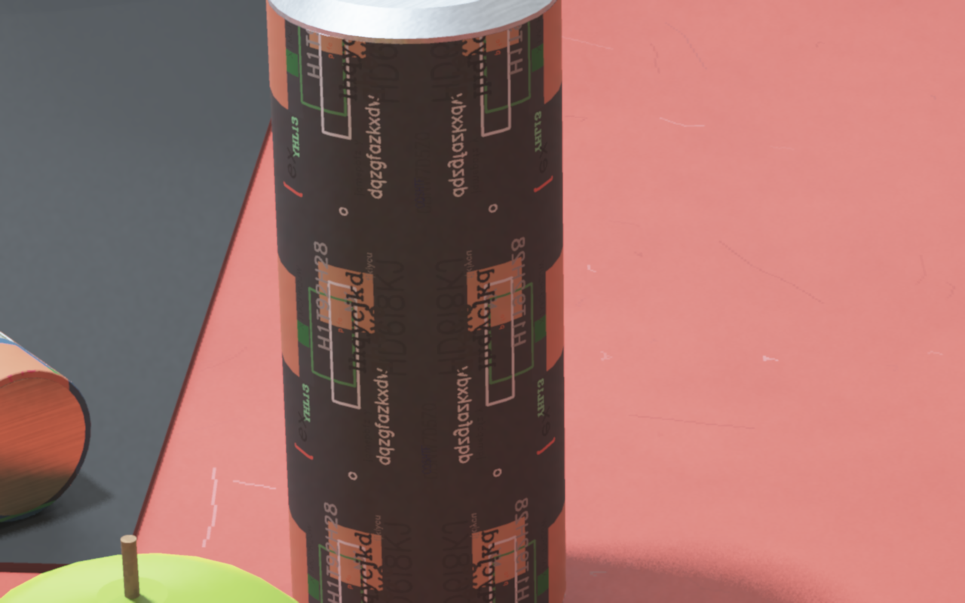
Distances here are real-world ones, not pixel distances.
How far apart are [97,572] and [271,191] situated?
12.46 inches

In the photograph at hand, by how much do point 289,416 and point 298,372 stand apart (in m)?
0.013

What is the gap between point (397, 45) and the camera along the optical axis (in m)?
0.663

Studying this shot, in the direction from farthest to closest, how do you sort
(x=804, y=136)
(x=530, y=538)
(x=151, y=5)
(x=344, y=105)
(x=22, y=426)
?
(x=151, y=5) → (x=804, y=136) → (x=22, y=426) → (x=530, y=538) → (x=344, y=105)

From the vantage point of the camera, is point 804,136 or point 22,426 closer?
point 22,426

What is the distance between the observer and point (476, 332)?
2.262ft

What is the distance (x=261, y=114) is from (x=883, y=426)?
0.718ft

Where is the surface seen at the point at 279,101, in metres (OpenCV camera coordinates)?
(-0.036, -0.036, 0.685)

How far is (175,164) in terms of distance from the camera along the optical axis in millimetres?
932

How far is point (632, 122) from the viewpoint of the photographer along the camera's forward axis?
0.957 m

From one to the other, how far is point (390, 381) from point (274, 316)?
0.563 feet

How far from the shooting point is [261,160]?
939 millimetres

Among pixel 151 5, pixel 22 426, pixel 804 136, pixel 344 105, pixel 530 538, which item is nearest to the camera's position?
pixel 344 105

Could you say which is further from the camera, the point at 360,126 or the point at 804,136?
the point at 804,136

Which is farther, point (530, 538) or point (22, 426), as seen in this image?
point (22, 426)

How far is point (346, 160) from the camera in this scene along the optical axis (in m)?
0.676

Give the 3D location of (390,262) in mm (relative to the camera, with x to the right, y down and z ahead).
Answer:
(-16, -7, 682)

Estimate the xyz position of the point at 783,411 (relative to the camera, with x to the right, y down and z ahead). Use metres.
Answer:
(0.064, 0.024, 0.815)

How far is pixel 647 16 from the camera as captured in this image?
102.2cm

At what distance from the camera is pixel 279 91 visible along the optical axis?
0.684 meters

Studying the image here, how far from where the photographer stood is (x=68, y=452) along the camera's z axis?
773 millimetres

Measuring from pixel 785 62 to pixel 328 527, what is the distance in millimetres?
316

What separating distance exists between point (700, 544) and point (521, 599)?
0.058 metres
